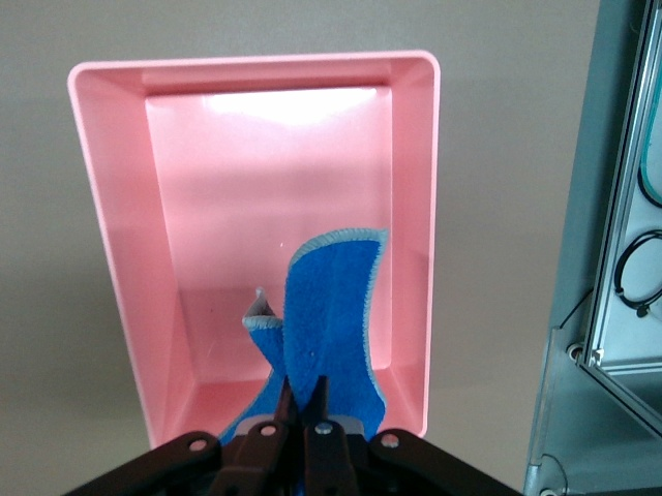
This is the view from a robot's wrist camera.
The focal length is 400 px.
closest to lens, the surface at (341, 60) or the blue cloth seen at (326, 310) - The blue cloth seen at (326, 310)
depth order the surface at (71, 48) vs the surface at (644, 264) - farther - The surface at (644, 264)
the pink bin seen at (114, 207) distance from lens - 29.6 cm
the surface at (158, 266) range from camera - 36.5 cm
